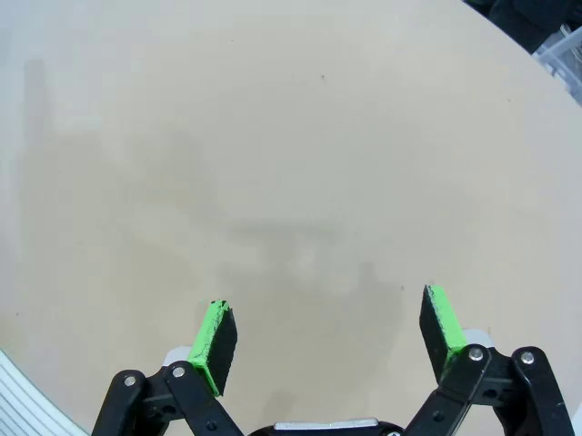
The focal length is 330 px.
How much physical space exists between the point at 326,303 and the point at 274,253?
5.6 centimetres

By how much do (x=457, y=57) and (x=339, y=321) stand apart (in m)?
0.28

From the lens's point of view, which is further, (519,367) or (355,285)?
(355,285)

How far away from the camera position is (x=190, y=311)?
240mm

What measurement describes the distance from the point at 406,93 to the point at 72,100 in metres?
0.31

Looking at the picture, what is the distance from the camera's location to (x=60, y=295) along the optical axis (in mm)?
232

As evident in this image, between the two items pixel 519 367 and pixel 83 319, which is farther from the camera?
pixel 83 319

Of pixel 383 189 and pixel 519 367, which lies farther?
pixel 383 189

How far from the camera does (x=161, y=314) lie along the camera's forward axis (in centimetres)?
23.8

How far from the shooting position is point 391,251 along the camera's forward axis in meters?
0.25

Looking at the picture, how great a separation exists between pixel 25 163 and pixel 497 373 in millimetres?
371

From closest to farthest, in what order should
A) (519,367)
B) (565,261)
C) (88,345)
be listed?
(519,367) → (88,345) → (565,261)

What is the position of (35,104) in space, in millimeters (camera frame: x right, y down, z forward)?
(-260, -121, 244)

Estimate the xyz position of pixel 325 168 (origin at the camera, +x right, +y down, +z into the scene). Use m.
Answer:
(0.026, -0.044, 0.256)

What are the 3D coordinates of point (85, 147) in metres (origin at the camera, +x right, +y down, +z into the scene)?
(-0.182, -0.068, 0.244)

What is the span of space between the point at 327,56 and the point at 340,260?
0.583 ft

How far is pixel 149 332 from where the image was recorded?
9.28 inches

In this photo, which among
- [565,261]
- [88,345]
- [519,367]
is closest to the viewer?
[519,367]

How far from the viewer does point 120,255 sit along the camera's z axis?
239mm

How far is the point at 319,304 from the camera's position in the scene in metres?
0.25

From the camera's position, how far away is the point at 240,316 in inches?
9.53

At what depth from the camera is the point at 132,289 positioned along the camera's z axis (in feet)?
0.78

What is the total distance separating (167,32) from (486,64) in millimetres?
326
